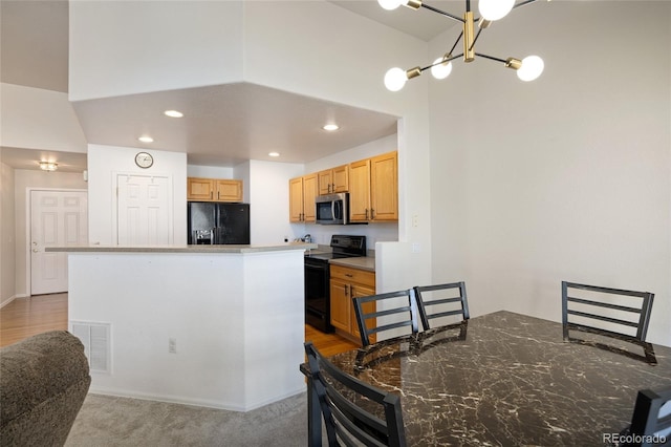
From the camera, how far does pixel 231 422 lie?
7.08ft

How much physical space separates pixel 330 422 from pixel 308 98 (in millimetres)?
2234

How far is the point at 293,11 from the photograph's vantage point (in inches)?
95.7

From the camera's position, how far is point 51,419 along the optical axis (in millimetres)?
827

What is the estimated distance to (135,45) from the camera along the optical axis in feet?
7.79

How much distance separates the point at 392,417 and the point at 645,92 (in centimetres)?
241

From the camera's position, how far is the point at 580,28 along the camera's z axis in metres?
2.16

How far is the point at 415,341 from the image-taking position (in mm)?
1518

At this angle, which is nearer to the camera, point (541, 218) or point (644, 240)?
point (644, 240)

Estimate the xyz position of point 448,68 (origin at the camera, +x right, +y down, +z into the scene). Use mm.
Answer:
(610, -836, 1720)

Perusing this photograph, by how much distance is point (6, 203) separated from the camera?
214 inches

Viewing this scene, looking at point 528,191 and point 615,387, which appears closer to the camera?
point 615,387

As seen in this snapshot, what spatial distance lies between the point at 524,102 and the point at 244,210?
384 cm

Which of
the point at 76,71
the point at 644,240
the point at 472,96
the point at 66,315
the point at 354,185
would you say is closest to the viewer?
the point at 644,240

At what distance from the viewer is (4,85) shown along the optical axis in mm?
3982

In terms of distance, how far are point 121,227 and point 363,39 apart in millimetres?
3605

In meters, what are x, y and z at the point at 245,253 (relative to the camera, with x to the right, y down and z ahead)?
(-0.65, 0.22, 2.30)

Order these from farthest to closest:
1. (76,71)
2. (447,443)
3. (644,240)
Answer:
(76,71), (644,240), (447,443)

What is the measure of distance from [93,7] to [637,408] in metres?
3.60

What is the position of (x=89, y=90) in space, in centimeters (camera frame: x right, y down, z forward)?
(-188, -101, 243)

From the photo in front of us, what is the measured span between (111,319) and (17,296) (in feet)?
17.4

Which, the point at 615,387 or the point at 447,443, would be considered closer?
the point at 447,443

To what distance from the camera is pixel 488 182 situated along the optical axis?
278 centimetres
